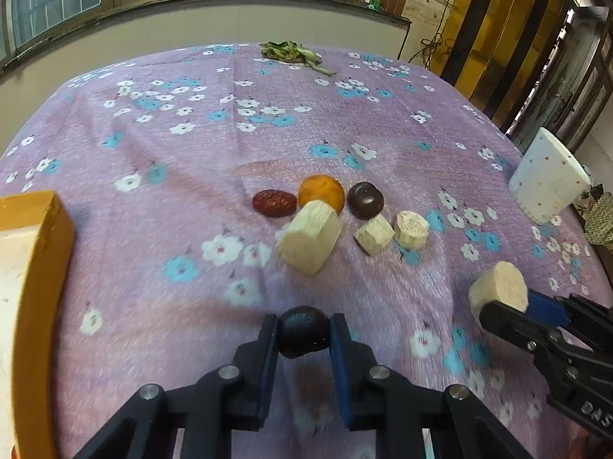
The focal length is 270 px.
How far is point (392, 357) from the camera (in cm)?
14.0
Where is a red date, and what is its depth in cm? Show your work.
Position in the image: (274, 202)
Edges: (252, 204), (296, 204)
Apparent size = 296 - 252 = 44 px
True size ~ 3.0 cm
Distance = focal length * true size / apparent size = 270 * 3.0 / 44 = 18.4 cm
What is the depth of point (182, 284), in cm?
14.6
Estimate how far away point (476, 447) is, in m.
0.042
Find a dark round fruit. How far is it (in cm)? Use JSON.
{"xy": [303, 336], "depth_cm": 10.9}
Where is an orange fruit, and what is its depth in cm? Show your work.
Position in the image: (322, 192)
Edges: (299, 188), (345, 196)
Apparent size = sqrt((345 - 299)**2 + (196 - 188)**2) = 47 px
True size ~ 3.1 cm
Distance = focal length * true size / apparent size = 270 * 3.1 / 47 = 17.8 cm
